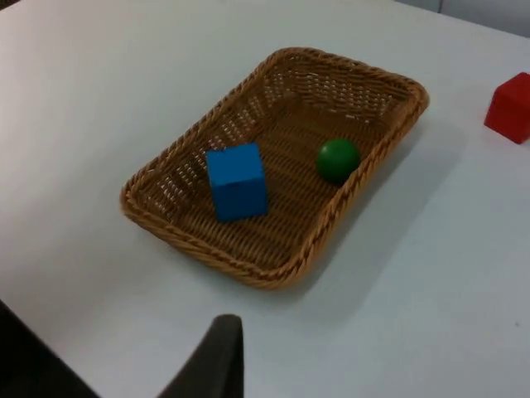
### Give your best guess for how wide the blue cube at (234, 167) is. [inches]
Around 2 in across.

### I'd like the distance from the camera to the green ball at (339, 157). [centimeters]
Its depth is about 49 cm.

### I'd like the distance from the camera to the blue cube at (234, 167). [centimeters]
The depth is 47 cm.

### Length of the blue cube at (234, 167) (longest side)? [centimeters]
7 cm, roughly.

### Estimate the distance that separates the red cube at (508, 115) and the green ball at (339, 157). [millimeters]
Just about 198 mm.

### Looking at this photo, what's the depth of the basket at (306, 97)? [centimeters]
That's 61 cm.

